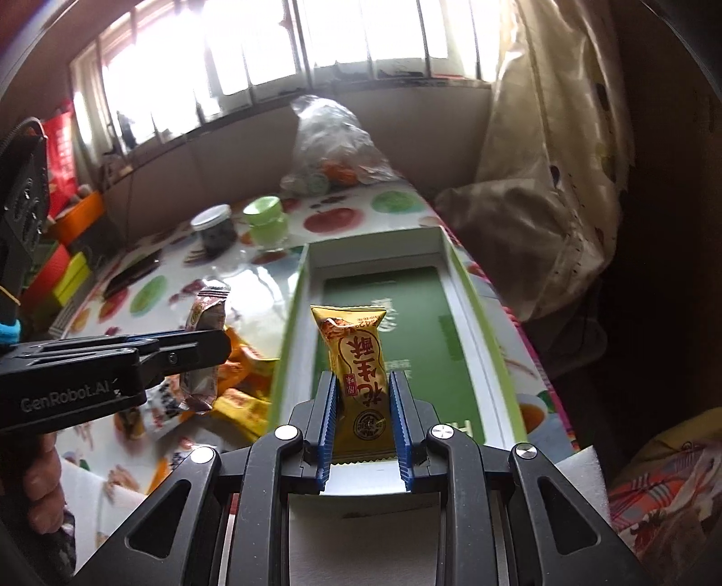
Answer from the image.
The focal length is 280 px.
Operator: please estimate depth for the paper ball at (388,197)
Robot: no paper ball visible
Operator: distance from camera to the spot at (434,246)?
Robot: 29.2 cm
Operator: I want to know how far the yellow peanut candy packet at (356,364) is from the camera.
Robot: 11.8 cm
Operator: Give the pixel coordinates of any box.
Robot: (464,279)
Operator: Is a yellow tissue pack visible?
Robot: no
